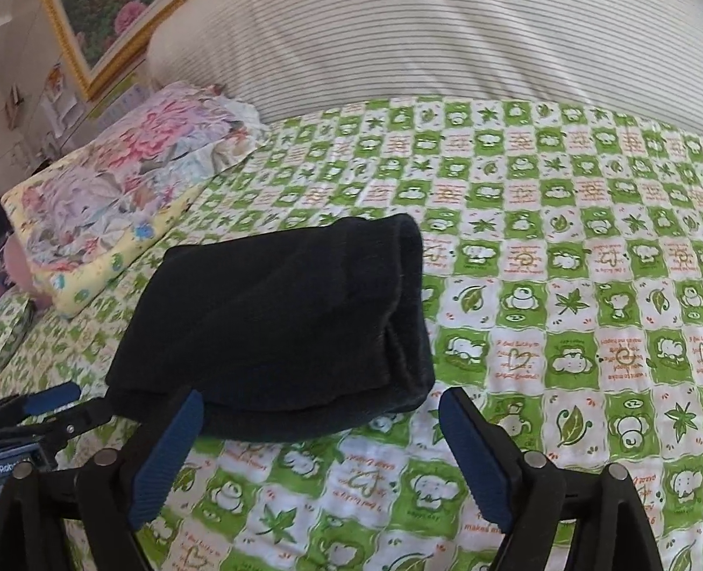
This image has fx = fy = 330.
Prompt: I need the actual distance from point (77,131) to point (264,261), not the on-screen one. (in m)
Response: Just about 1.873 meters.

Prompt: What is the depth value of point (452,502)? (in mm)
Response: Approximately 144 millimeters.

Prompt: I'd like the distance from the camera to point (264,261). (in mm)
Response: Depth: 209 millimeters.

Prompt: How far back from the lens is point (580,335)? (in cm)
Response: 18.6 centimeters or so.

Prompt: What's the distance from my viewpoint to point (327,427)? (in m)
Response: Around 0.165 meters.

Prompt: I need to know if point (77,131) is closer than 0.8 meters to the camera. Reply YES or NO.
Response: NO.

